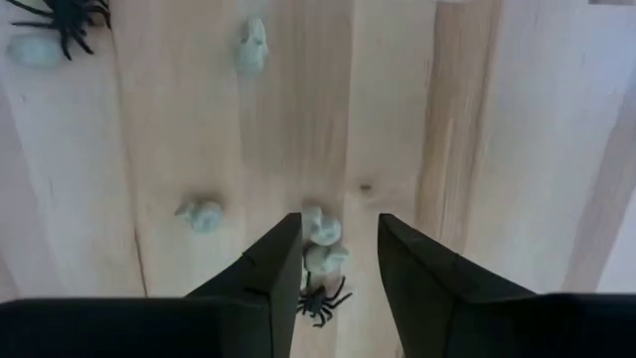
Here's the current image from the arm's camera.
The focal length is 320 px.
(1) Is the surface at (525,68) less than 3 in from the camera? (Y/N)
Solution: N.
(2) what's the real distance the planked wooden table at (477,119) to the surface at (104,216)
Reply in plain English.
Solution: That's roughly 6.4 in.
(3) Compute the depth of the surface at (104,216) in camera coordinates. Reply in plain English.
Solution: 5.5 in or so.
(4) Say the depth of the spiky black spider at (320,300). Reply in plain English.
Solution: The depth is 6.1 in.
